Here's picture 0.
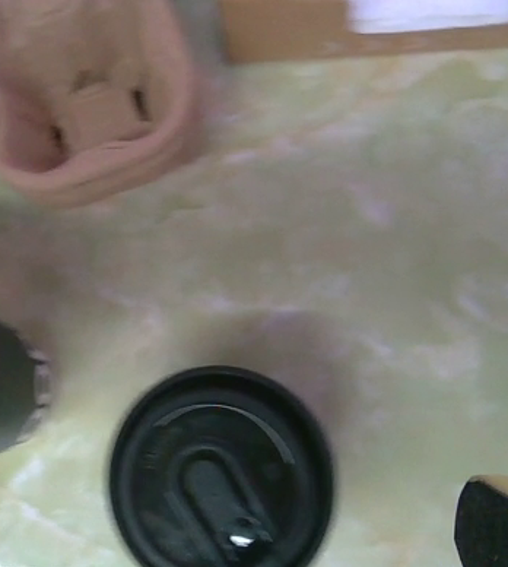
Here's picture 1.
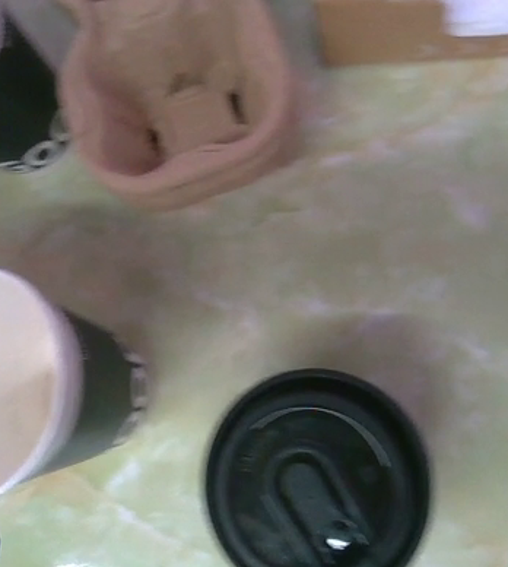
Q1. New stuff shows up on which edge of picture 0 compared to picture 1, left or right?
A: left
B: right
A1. B

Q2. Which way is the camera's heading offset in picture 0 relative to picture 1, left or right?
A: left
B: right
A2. B

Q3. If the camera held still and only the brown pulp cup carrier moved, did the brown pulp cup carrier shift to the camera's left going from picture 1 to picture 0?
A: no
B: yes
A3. B

